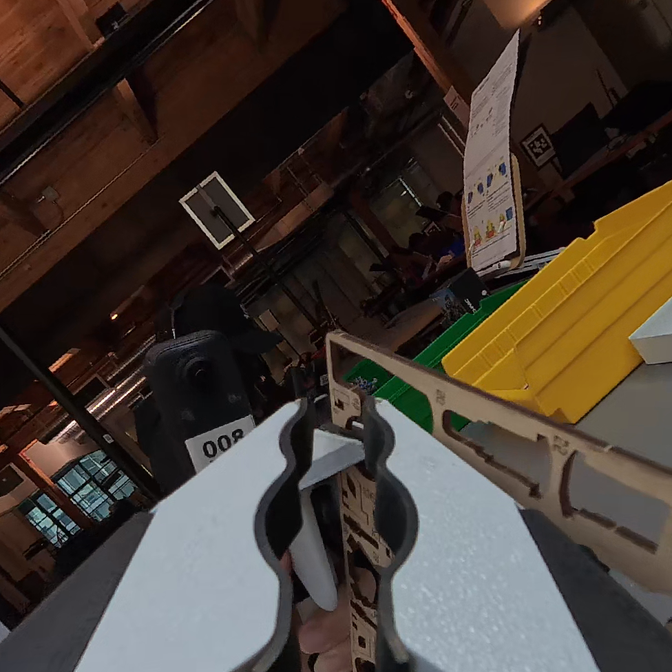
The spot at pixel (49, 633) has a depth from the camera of 67 mm.
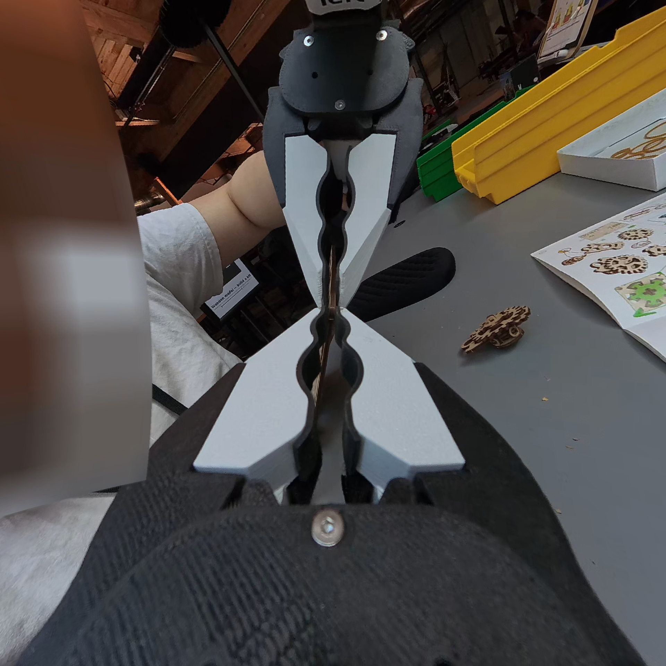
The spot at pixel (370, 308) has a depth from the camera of 411 mm.
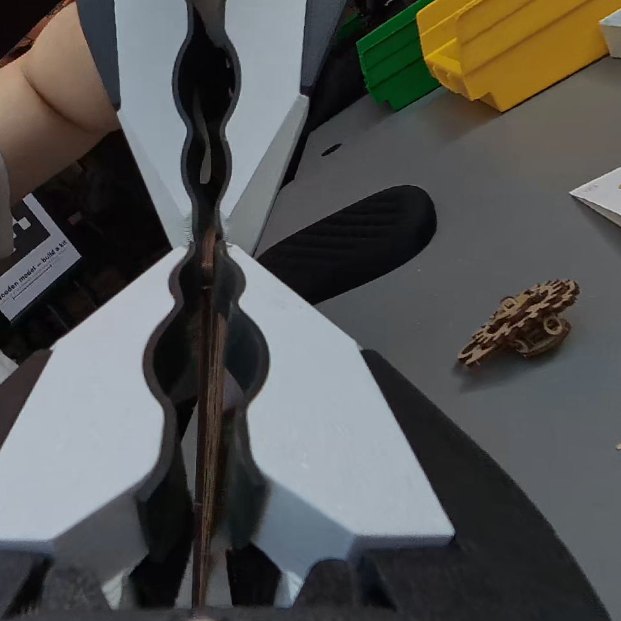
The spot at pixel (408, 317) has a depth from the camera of 338 mm.
